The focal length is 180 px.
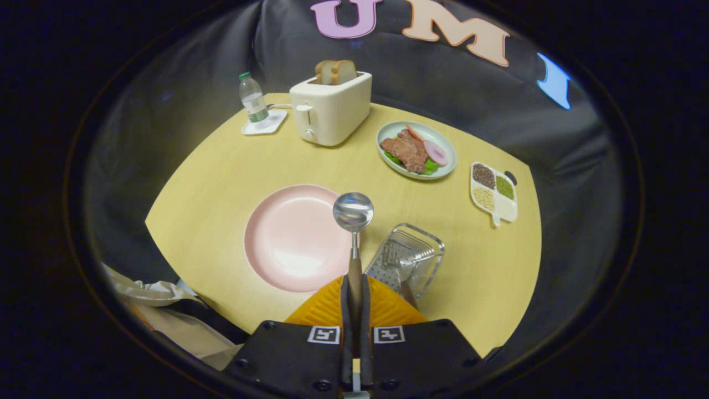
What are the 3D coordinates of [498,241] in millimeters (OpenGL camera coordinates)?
(312, -88, -307)

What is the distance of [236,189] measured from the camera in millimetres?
364

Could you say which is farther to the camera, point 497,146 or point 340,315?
point 497,146

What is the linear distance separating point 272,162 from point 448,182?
1.392ft

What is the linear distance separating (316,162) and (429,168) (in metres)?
0.25

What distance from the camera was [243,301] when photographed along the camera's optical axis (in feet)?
0.82

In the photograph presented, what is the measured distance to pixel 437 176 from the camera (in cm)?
34.7

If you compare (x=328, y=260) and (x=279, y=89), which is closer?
(x=328, y=260)

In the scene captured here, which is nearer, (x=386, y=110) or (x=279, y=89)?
(x=386, y=110)

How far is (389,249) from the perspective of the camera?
0.30 m

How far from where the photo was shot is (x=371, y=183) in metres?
0.37

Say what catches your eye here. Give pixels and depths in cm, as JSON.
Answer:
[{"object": "plate", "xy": [294, 238], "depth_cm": 30.8}, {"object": "food dish", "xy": [417, 149], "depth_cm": 36.9}, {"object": "divided tray", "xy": [493, 194], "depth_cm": 34.7}, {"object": "holder", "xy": [409, 257], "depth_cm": 29.4}, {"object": "toaster", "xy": [329, 108], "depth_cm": 30.8}, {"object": "bottle", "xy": [253, 100], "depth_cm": 35.6}]

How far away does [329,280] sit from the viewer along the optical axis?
0.26 metres

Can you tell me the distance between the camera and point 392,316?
83 mm

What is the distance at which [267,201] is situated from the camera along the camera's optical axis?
12.47 inches

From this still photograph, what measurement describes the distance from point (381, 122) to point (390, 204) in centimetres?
30.9

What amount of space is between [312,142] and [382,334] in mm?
466

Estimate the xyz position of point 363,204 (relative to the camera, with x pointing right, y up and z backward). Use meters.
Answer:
(0.005, 0.003, -0.204)
